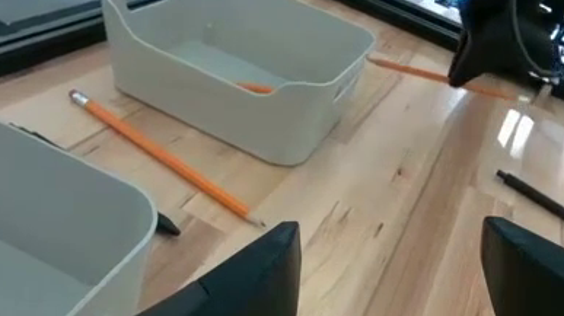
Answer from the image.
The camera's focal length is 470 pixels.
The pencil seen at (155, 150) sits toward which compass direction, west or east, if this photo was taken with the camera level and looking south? East
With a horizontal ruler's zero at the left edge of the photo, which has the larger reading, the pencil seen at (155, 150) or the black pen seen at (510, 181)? The black pen
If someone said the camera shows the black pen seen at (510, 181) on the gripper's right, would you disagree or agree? Agree
